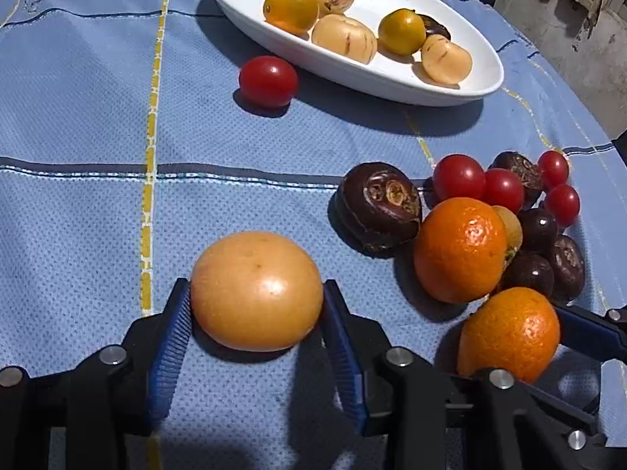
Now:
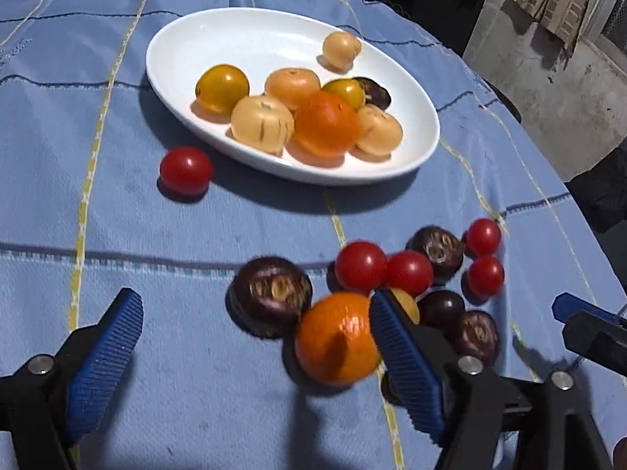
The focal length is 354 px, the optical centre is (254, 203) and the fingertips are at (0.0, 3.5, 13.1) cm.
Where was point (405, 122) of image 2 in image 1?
[471, 54]
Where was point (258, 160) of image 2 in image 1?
[346, 71]
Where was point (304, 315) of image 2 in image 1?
[425, 221]
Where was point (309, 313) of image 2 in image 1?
[430, 218]
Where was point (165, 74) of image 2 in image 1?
out of view
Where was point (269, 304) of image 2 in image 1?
[385, 210]
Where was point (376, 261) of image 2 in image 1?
[475, 175]
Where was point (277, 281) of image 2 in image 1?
[391, 186]
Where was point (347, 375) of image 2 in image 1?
[480, 284]
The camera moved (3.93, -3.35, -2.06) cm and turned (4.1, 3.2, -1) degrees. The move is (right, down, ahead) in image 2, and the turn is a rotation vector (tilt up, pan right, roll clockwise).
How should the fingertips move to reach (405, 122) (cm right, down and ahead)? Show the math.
Match in image 1: (471, 54)
Lens distortion: too large to triangulate
Estimated depth ≈ 30.0 cm
Right of the camera ≈ 13.9 cm
Down from the camera ≈ -7.5 cm
Offset = (right, down, depth) - fingertips = (13.9, -7.5, 30.0) - (0.0, 3.5, 13.1) = (13.9, -11.0, 16.9) cm
If I closed now, would that point be between the fingertips? no
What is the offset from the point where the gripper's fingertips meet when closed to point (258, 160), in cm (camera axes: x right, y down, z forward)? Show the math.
Match in image 1: (346, 71)
Lens distortion: too large to triangulate
Estimated depth ≈ 20.3 cm
Right of the camera = (x - centre x) * depth / focal length = (258 - 254) * 20.3 / 354 = 0.2 cm
Down from the camera = (y - centre y) * depth / focal length = (160 - 203) * 20.3 / 354 = -2.5 cm
Offset = (right, down, depth) - fingertips = (0.2, -2.5, 20.3) - (0.0, 3.5, 13.1) = (0.2, -6.0, 7.2) cm
If I closed now, would that point be between the fingertips? no
